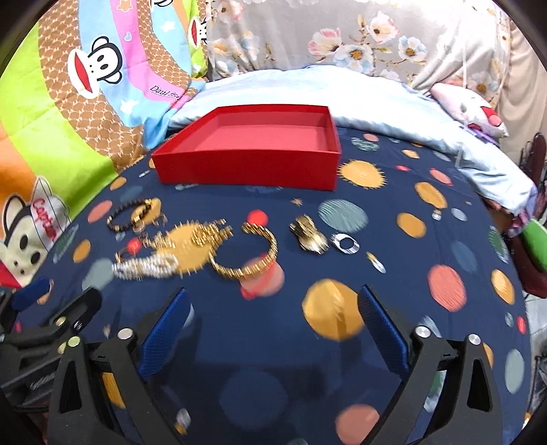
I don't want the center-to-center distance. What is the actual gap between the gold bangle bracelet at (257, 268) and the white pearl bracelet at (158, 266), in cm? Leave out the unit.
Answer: 3.3
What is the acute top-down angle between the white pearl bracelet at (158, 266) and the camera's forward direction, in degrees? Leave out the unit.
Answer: 83
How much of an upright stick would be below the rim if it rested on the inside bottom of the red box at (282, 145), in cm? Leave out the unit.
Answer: 4.8
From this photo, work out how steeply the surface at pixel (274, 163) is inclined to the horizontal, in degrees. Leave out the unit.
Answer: 89
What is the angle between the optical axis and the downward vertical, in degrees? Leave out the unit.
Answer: 46
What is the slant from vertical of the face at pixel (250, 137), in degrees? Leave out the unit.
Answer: 90
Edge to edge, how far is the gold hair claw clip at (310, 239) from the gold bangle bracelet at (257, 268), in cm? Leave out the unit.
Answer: 1.6
